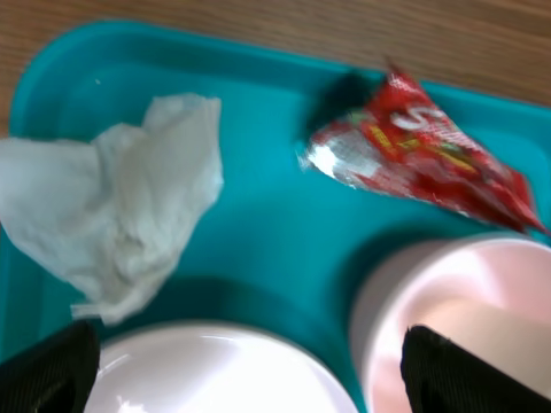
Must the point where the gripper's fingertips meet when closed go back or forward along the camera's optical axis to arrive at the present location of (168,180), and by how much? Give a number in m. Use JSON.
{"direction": "forward", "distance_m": 0.044}

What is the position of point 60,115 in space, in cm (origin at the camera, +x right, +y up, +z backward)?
(-10.1, 4.3, -16.8)

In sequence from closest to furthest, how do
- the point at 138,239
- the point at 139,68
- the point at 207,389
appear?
the point at 138,239, the point at 139,68, the point at 207,389

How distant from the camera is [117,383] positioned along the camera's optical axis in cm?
18.3

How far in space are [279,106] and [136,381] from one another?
159 mm

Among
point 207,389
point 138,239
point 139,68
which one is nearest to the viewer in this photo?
point 138,239

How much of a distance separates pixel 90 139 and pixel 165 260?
2.89 inches

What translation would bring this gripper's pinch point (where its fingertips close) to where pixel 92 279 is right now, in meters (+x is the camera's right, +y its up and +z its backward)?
(-0.071, 0.003, -0.059)

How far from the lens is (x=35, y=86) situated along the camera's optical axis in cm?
15.3

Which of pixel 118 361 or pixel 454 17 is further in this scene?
pixel 454 17

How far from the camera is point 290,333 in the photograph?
20.7cm

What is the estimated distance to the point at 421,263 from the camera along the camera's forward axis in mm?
180

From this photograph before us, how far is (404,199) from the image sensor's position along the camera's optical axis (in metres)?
0.208

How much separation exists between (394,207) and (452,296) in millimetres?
61

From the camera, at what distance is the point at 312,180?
0.648 feet

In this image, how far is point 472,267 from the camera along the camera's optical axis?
207 mm

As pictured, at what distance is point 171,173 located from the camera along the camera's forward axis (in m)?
0.139

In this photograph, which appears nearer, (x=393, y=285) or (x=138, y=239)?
(x=138, y=239)

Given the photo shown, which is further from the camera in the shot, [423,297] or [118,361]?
[423,297]

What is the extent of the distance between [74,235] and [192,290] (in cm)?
6.7

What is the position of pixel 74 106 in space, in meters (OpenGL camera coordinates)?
(-0.095, 0.047, -0.170)

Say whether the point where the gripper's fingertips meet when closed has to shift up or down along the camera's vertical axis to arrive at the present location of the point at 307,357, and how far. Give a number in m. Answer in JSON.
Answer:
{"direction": "down", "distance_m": 0.043}

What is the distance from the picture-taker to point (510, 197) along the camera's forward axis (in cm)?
18.0

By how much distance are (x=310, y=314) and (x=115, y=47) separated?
6.54 inches

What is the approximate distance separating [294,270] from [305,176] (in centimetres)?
5.1

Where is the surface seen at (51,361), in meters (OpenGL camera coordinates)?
(-0.044, -0.031, -0.070)

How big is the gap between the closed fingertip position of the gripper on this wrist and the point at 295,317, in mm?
116
